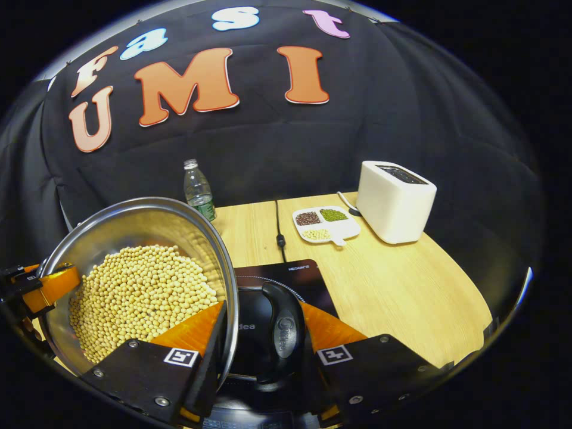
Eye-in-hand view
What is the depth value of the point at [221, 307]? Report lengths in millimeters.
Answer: I'd estimate 108mm.
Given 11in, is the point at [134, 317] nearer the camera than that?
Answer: yes
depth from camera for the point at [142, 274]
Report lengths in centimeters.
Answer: Roughly 15.6cm.
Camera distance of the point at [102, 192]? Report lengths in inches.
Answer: 20.2in.
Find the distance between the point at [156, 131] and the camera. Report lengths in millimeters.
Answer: The point at [156, 131] sits about 466mm away.
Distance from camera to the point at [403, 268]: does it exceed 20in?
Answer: no
